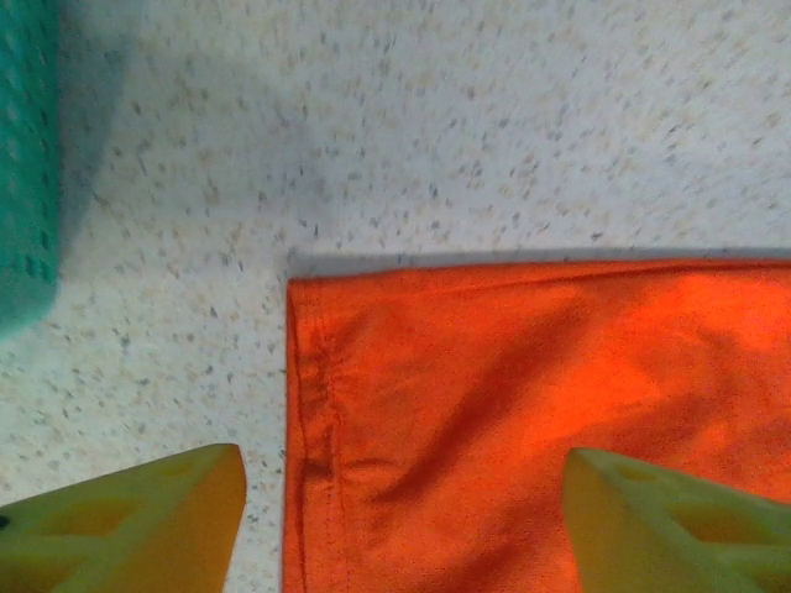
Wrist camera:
Prompt: How far off is the teal basket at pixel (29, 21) from the hand's fingertips? Use mm.
Response: 188 mm.

Prompt: My fingers vs the orange cloth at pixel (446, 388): how far apart, left to right? Use mm.
Response: 18 mm right.

Prompt: Advance the TCP 200 mm along its approach direction: would it remain short of the orange cloth? True or false?
Response: False.

